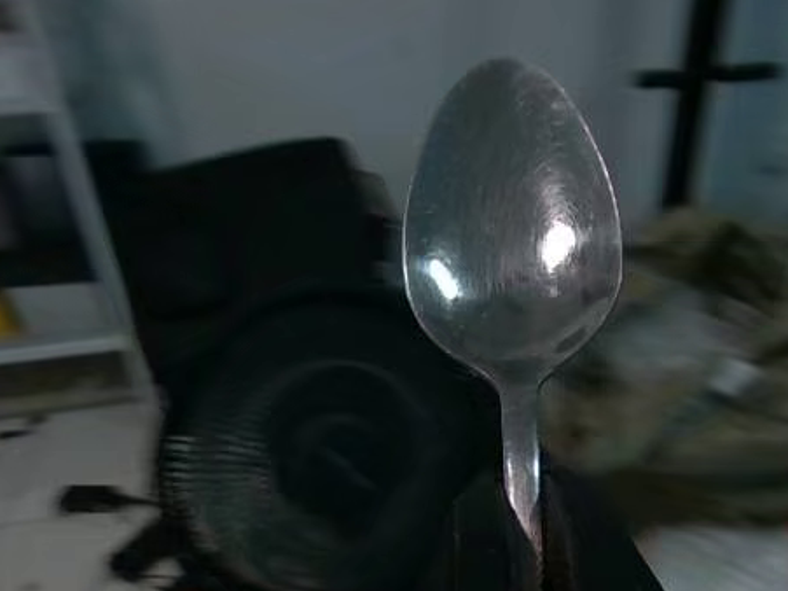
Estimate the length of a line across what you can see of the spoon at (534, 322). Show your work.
True size: about 3.2 cm
Edges: (418, 322), (601, 322)
Apparent size = 601 - 418 = 183 px
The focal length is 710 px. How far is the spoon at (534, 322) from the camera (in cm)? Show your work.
Depth = focal length * true size / apparent size = 710 * 3.2 / 183 = 12.4 cm
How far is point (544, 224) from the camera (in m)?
0.118
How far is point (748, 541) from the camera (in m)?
0.730
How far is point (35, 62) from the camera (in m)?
1.003
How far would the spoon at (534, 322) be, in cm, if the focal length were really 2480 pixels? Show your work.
Depth = focal length * true size / apparent size = 2480 * 3.2 / 183 = 43.4 cm
